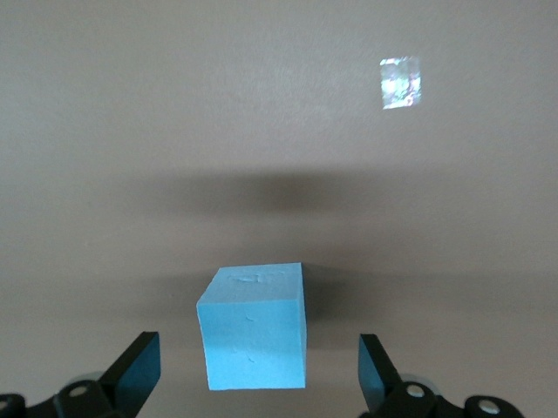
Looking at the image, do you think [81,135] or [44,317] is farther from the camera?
[44,317]

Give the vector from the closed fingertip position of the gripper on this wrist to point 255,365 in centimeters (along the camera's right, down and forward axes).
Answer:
(-0.5, 2.6, 2.9)

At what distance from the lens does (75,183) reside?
248 millimetres

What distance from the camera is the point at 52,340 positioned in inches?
11.07

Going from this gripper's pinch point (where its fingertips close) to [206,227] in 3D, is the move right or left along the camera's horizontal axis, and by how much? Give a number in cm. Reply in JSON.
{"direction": "left", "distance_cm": 4.5}

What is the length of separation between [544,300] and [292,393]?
0.21 metres

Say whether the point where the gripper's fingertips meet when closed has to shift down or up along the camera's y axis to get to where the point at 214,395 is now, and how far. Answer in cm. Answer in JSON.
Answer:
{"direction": "down", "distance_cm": 9.3}

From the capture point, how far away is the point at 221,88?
8.91 inches

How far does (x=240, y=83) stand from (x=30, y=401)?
0.33 metres

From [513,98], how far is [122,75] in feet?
0.85

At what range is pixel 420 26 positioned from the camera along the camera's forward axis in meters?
0.21

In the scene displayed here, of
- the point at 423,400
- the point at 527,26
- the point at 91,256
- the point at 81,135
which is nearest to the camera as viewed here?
the point at 423,400

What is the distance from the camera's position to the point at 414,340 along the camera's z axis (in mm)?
262

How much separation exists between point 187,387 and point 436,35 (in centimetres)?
32.3

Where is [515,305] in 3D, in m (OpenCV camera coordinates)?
(0.175, 0.069, 0.250)

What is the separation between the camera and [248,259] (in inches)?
10.00

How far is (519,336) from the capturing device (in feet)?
0.84

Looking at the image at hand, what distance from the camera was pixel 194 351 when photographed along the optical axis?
276mm

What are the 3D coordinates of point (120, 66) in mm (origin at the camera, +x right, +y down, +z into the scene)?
(-109, -99, 227)

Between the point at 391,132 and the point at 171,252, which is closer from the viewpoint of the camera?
the point at 391,132

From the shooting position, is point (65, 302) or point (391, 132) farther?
point (65, 302)

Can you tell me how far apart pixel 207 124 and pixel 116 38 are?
0.266ft

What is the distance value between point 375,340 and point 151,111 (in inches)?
7.93

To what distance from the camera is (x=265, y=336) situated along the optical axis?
18.9cm

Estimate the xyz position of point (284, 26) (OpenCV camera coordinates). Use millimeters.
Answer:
(2, -119, 215)

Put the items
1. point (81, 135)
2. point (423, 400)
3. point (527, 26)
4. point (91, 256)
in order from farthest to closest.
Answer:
point (91, 256) > point (81, 135) > point (527, 26) > point (423, 400)

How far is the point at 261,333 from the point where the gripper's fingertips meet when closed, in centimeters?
2.6
